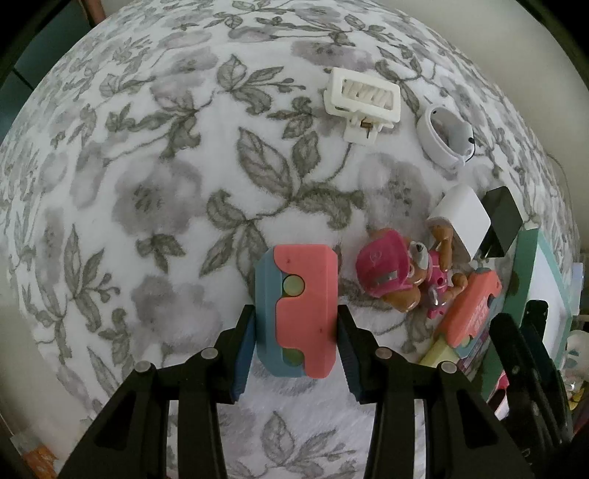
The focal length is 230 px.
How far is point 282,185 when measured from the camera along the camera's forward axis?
13.3cm

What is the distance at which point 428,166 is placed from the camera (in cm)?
14.6

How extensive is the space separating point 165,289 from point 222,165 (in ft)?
0.28

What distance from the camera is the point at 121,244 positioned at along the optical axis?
0.12 meters

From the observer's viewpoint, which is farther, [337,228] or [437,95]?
[437,95]

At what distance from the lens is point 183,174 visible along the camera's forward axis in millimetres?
127

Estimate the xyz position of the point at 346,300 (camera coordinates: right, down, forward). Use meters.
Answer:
(0.032, 0.028, 0.131)

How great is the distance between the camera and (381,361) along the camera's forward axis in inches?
2.83

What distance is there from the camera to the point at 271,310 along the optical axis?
0.11 meters

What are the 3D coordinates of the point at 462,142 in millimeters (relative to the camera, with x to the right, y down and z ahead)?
(136, -89, 127)

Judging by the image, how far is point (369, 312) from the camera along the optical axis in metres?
0.13

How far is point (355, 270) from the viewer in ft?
0.44

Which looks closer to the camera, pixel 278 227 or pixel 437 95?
pixel 278 227

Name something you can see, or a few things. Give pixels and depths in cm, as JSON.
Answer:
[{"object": "white hair clip", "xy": [363, 101], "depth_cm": 12.2}, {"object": "pink-and-blue plastic toy knife", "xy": [298, 306], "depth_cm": 10.7}, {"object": "white smartwatch", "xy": [447, 136], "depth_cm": 15.2}]

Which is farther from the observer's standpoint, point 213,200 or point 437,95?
point 437,95

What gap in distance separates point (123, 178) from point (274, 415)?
19.3cm

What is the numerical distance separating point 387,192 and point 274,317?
10.7 centimetres

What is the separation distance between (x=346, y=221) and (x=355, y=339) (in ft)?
0.24
